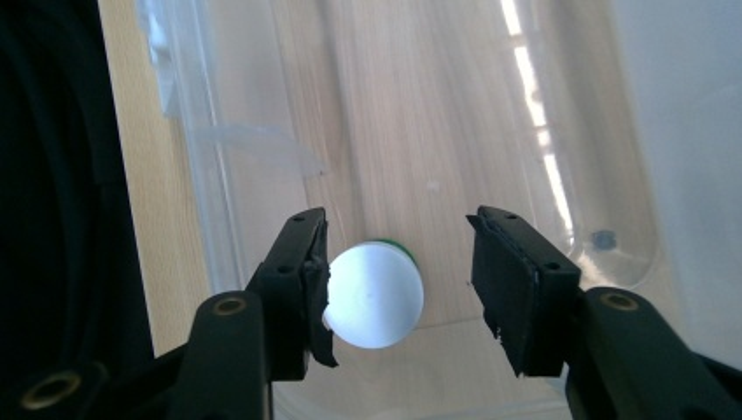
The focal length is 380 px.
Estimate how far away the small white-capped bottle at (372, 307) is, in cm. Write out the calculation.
True size ≈ 4.1 cm
Edges: (367, 349), (382, 241)
Size in pixels = √((382 - 367)² + (349 - 241)²) = 109 px
Distance = focal length · true size / size in pixels = 380 · 4.1 / 109 = 14.3 cm
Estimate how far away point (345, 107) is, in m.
0.206
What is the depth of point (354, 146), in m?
0.205
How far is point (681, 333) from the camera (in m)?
0.190
